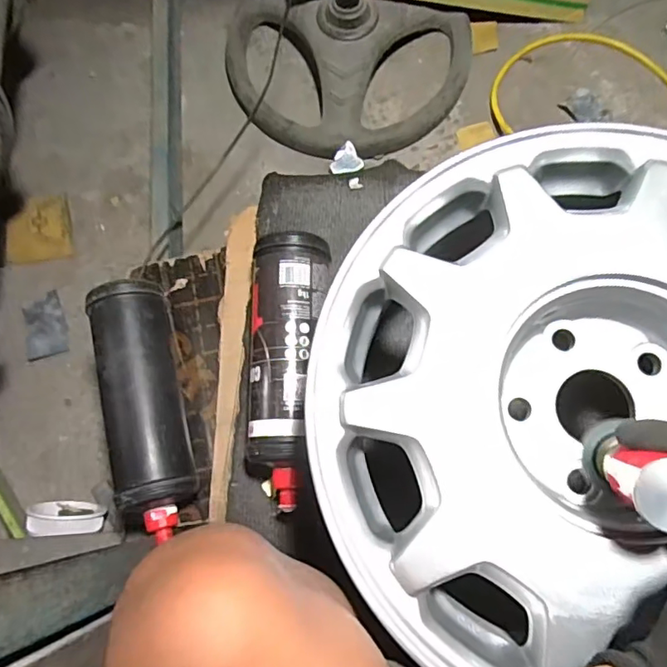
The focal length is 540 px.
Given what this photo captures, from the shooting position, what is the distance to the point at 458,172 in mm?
424

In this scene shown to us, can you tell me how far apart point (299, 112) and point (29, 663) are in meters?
0.815

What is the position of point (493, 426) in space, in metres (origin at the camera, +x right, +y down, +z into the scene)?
(0.111, 0.064, 0.373)

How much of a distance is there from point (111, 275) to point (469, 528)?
68.9 cm

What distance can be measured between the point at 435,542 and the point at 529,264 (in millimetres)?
206

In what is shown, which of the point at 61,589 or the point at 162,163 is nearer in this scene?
the point at 61,589

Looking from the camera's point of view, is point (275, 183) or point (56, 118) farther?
point (56, 118)

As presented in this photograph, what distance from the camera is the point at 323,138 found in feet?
2.808

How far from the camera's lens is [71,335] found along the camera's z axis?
0.820 meters

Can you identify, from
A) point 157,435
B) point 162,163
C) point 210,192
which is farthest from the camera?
point 210,192

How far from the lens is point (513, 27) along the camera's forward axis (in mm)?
942

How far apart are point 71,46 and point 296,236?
2.328ft

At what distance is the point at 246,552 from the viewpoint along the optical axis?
0.296 meters

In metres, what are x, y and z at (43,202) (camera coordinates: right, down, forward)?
(-0.478, -0.215, 0.889)

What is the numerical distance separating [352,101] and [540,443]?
0.652 meters

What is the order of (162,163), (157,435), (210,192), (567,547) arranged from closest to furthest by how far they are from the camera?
1. (567,547)
2. (157,435)
3. (162,163)
4. (210,192)

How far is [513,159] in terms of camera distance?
0.425m

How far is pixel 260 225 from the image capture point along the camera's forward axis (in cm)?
64.5

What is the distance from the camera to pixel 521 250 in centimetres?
39.4

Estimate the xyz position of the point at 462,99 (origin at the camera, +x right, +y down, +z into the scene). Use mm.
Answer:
(216, -391, 903)

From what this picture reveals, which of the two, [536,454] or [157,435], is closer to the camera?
[536,454]

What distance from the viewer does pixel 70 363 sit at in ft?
2.662

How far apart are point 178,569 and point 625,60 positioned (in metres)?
1.034
